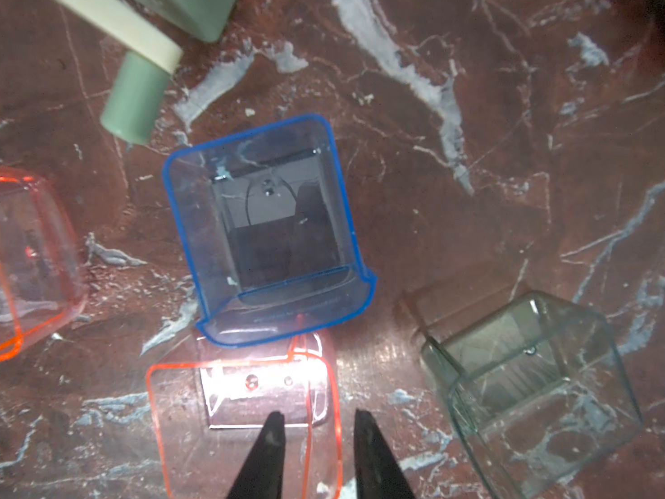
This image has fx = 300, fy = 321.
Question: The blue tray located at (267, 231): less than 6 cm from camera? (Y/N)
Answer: N

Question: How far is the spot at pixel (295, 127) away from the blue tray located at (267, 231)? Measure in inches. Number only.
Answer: 1.5

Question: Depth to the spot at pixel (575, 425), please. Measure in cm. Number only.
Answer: 14.0

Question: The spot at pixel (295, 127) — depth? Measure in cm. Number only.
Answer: 10.9

